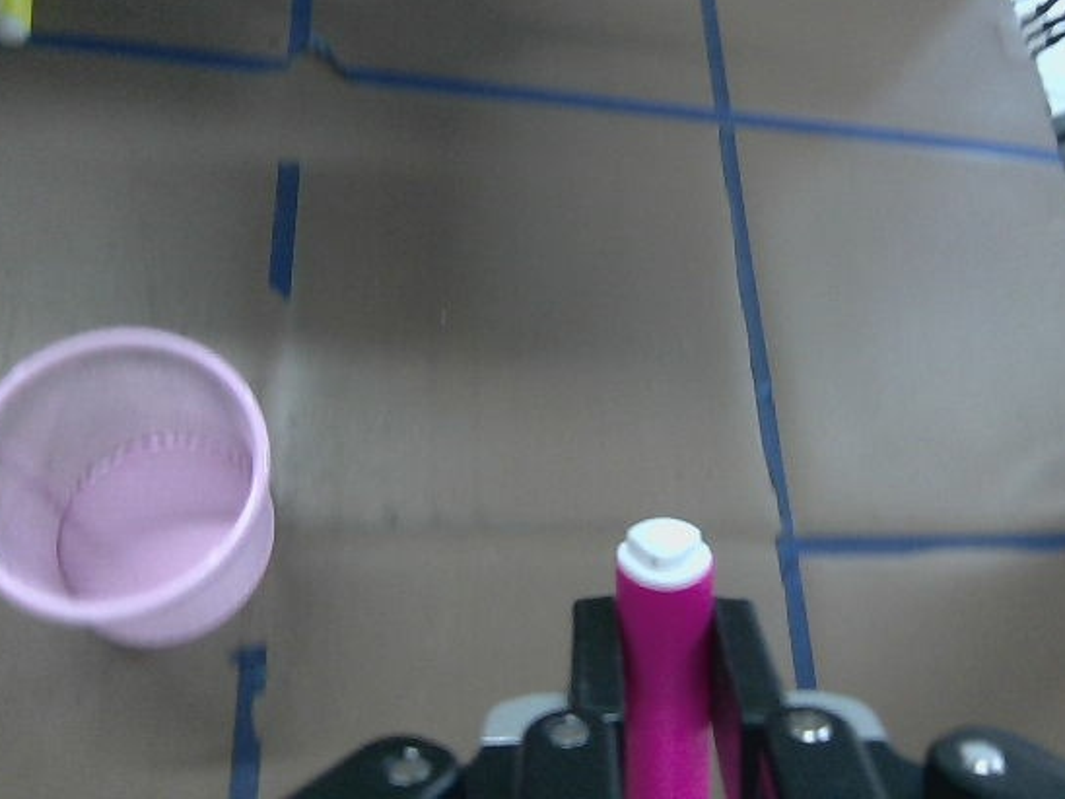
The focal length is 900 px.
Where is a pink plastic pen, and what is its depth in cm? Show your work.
Location: (663, 584)
Endpoints: (626, 658), (710, 658)
Apparent span = 710 - 626 = 84 px
Physical span ~ 1.3 cm
Depth = focal length * physical span / apparent span = 900 * 1.3 / 84 = 13.9 cm
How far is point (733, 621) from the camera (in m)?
0.147
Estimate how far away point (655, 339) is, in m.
0.461
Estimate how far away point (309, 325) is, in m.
0.415
